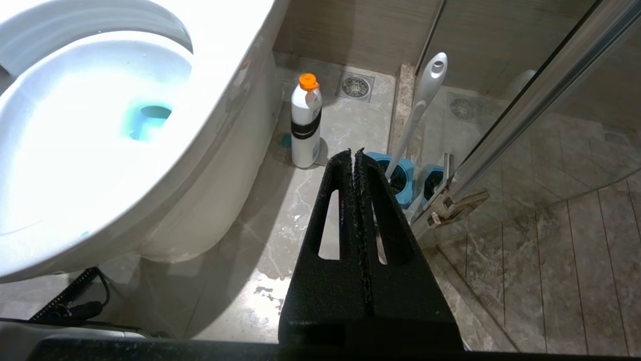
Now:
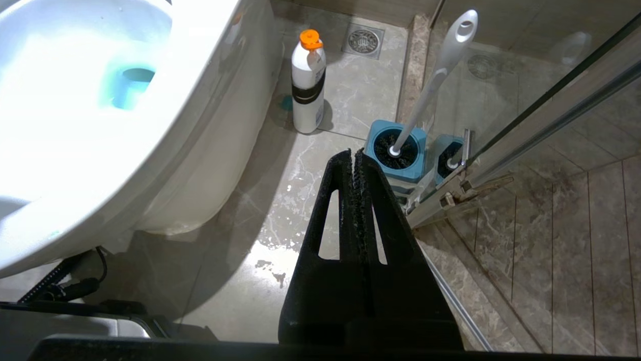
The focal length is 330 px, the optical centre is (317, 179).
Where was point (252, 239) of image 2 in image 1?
[252, 267]
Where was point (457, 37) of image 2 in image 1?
[432, 74]
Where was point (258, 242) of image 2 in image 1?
[257, 270]
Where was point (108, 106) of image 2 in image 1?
[125, 137]
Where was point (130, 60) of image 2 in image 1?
[148, 98]
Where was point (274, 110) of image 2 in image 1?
[274, 147]
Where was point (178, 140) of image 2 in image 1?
[193, 161]
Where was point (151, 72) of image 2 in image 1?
[167, 110]
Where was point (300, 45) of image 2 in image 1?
[299, 86]
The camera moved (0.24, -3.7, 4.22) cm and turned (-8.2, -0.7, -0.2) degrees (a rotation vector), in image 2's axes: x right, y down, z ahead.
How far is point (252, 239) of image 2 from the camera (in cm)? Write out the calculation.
In image 1: (252, 267)
Lens distortion: small
Without the rotation = (252, 267) rotated by (8.2, 0.7, 0.2) degrees = (258, 218)
Shift in y = 218 - 239 = -21 px
Pixels from centre = 218 - 179 = 39 px
Depth = (focal length × move down - pixels from centre × move ahead) / shift = (330 × (-3.7) - 39 × 4.22) / (-21) = (-1221 - 164.58) / (-21) = -1385.58 / (-21) = 66.0 cm
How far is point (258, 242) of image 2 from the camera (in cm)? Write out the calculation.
In image 1: (257, 270)
Lens distortion: small
Without the rotation = (257, 270) rotated by (8.2, 0.7, 0.2) degrees = (263, 220)
Shift in y = 220 - 242 = -22 px
Pixels from centre = 220 - 179 = 41 px
Depth = (focal length × move down - pixels from centre × move ahead) / shift = (330 × (-3.7) - 41 × 4.22) / (-22) = (-1221 - 173.02) / (-22) = -1394.02 / (-22) = 63.4 cm
